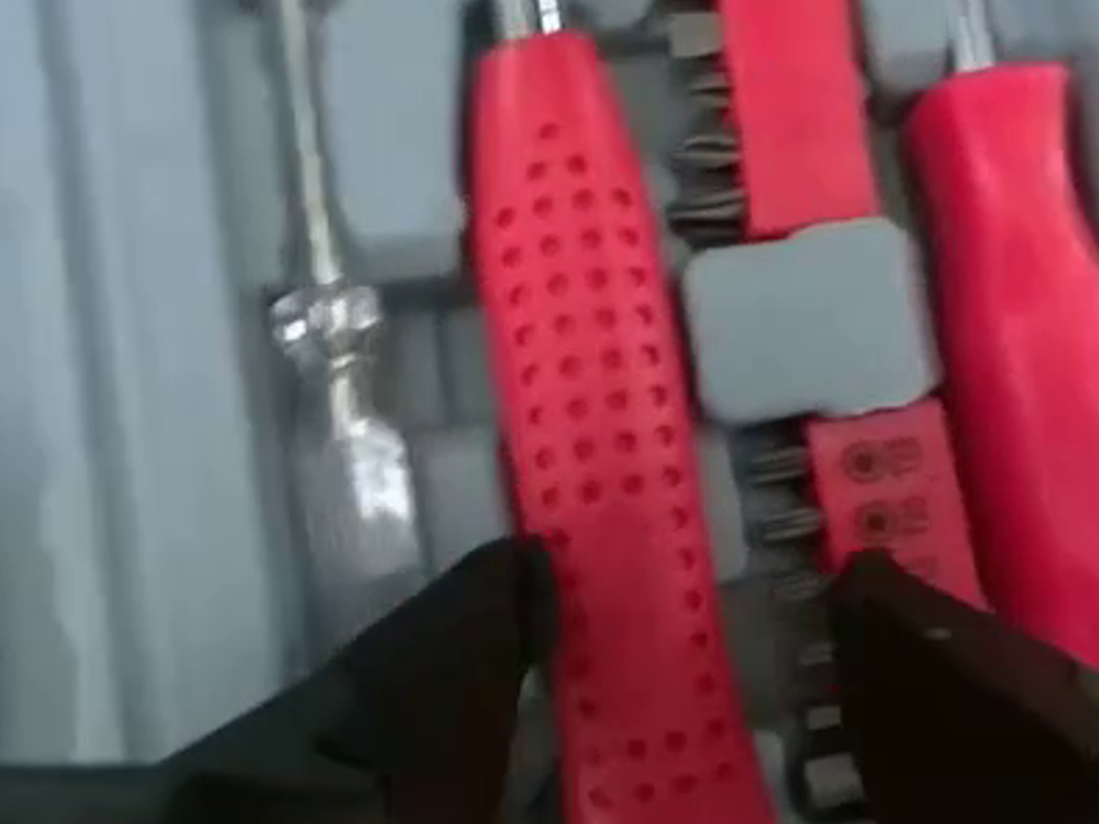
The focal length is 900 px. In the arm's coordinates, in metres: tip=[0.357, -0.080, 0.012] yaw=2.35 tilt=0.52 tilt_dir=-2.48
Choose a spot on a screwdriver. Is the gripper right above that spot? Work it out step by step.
Screwdriver: at (596, 402)
Going straight down, the gripper lands at: (686, 594)
Gap right in the image: about -0.011 m
Gap up in the image: about 0.022 m
Image right, in the arm's axes = (cos(yaw), sin(yaw)) = (cos(2.35), sin(2.35)) = (-0.703, 0.711)
Image up, in the arm's axes = (-sin(yaw), cos(yaw)) = (-0.711, -0.703)
Move = gap right * image right + gap up * image up = -0.011 * (-0.703, 0.711) + 0.022 * (-0.711, -0.703) = (-0.008, -0.023) m
Goal = tip + move = (0.357, -0.080) + (-0.008, -0.023) = (0.349, -0.103) m
Length of the move = sqrt((-0.008)^2 + (-0.023)^2) = 0.024 m
Lined up (within 0.02 m)? 0.024 >= 0.02, so no
